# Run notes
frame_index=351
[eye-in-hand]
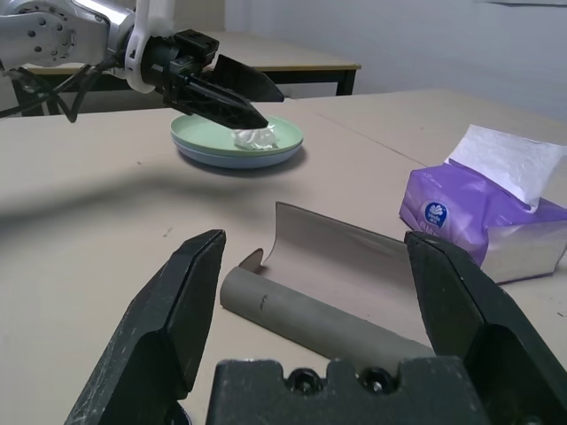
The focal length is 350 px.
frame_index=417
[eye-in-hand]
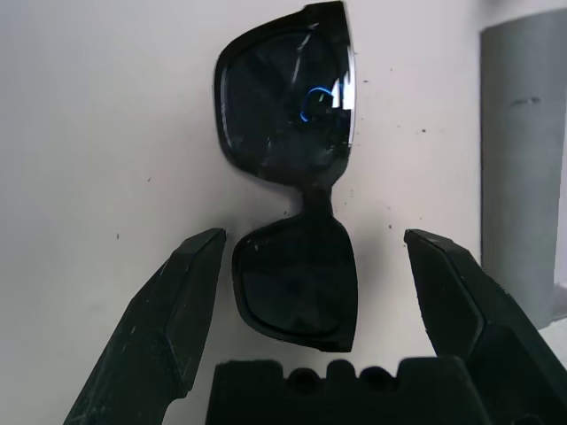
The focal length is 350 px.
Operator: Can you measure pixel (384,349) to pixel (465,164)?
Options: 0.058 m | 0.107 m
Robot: 0.107 m
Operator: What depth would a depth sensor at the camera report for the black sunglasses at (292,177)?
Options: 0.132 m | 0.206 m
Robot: 0.132 m
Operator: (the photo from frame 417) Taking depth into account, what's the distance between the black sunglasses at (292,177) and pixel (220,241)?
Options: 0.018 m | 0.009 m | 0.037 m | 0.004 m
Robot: 0.037 m
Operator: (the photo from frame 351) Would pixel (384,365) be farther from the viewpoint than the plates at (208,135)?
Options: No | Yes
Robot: No
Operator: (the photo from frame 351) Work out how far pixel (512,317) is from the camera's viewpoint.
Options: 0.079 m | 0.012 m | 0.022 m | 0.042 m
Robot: 0.079 m
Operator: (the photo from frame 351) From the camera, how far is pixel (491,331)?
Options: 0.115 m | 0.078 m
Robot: 0.078 m
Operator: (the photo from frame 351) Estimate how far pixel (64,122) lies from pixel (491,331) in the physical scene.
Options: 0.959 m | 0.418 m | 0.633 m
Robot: 0.633 m
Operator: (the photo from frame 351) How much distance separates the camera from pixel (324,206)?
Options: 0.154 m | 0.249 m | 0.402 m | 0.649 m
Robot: 0.402 m
